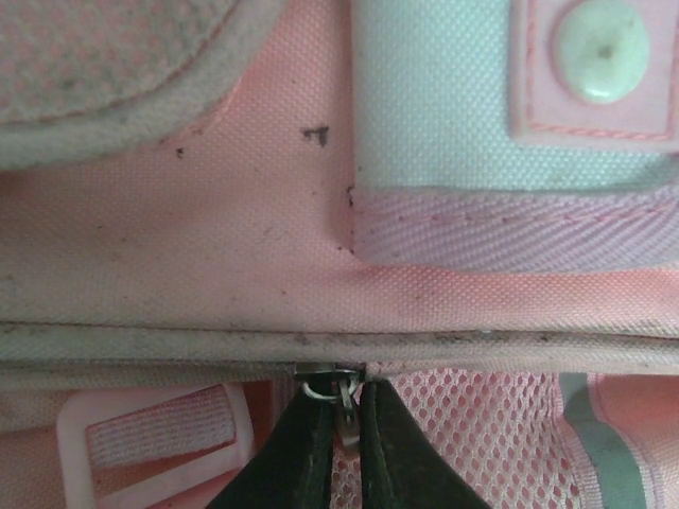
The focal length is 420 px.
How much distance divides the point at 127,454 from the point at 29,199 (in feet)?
0.200

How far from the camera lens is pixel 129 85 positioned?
0.070 m

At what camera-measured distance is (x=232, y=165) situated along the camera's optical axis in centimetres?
8.7

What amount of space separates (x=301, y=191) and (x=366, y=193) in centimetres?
1.4

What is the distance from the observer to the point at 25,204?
0.084 meters

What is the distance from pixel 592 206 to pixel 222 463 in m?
0.099

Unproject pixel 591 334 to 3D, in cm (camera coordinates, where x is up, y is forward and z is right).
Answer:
(-1.9, 9.9, 6.1)

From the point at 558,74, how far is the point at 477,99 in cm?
1.5

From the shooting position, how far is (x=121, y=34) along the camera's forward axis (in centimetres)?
6.9

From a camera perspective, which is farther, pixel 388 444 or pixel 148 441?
pixel 148 441

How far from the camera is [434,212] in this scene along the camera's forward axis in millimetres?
81

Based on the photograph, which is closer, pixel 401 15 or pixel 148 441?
pixel 401 15

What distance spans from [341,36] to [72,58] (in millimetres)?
47

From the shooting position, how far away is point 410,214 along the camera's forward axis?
3.26 inches

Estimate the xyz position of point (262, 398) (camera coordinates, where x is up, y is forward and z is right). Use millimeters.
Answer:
(-36, 104, -19)

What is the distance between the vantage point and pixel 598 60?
7.4 cm

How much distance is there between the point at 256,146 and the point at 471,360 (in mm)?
67

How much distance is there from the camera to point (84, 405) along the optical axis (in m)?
0.096

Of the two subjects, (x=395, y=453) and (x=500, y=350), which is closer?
(x=395, y=453)

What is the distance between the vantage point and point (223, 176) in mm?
87

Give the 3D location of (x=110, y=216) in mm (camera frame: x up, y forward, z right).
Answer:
(8, 87, -48)
